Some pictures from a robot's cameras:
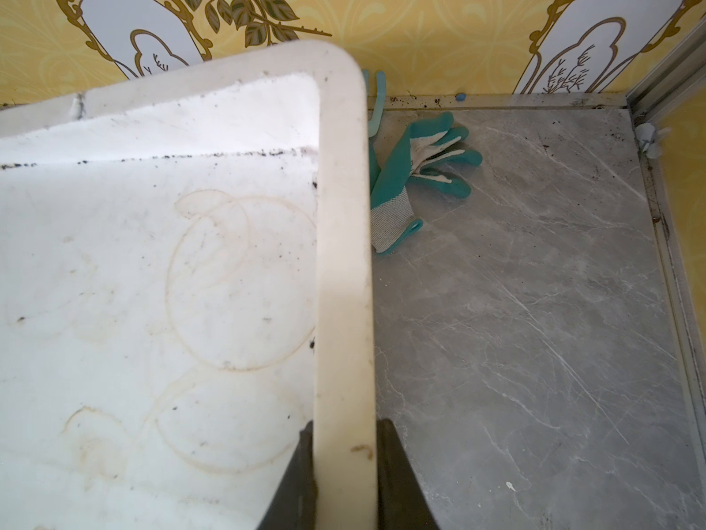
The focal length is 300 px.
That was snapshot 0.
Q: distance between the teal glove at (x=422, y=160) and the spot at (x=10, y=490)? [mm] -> 404
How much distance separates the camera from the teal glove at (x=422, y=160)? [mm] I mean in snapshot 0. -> 379
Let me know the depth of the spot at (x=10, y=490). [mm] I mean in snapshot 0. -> 114
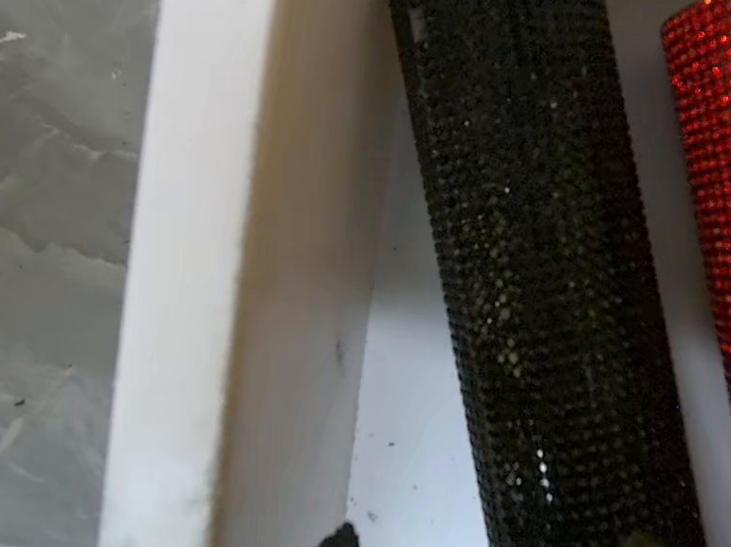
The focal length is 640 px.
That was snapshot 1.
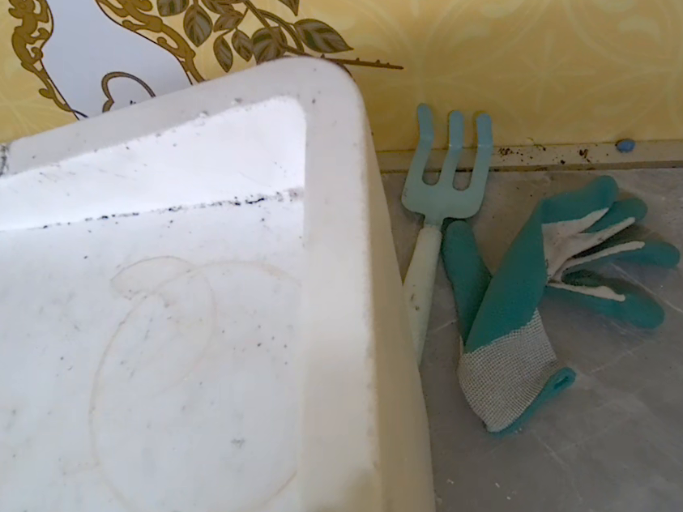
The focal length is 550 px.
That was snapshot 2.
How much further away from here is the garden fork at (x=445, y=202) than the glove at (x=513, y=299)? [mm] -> 83
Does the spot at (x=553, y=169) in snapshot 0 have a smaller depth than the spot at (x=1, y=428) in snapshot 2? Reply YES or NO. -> NO
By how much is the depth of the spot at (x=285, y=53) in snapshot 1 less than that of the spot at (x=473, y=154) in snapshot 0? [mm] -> 298
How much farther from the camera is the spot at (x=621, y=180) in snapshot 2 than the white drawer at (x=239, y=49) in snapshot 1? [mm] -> 341
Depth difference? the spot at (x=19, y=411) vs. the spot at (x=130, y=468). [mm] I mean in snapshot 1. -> 91
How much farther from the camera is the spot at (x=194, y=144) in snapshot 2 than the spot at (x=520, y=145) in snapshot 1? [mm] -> 63
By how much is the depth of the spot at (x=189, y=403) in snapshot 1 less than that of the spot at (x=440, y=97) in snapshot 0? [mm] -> 345
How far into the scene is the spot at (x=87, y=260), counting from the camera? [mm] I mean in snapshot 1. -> 168
